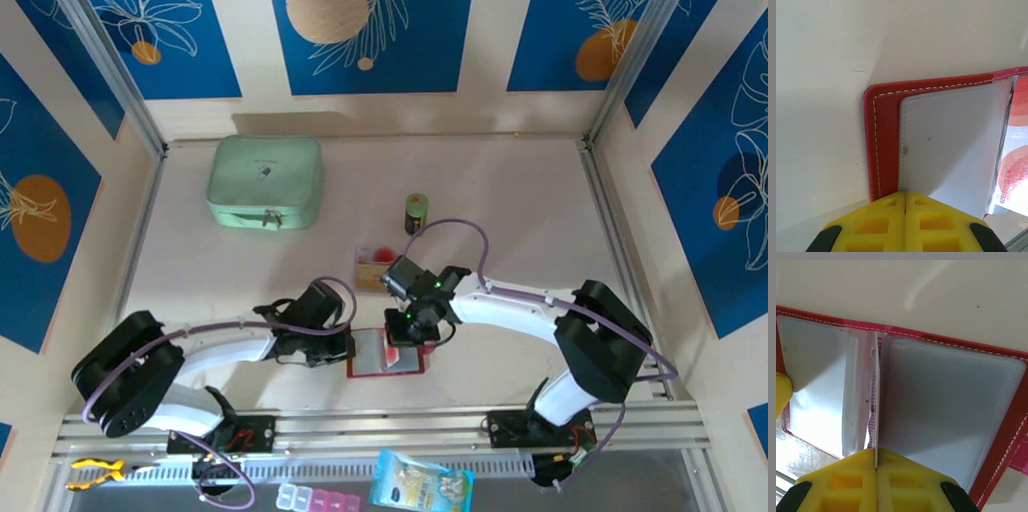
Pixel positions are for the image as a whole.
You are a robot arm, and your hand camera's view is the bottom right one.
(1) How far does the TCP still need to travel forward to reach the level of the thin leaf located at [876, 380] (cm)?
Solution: 3.5
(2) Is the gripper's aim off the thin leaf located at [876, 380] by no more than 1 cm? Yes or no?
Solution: No.
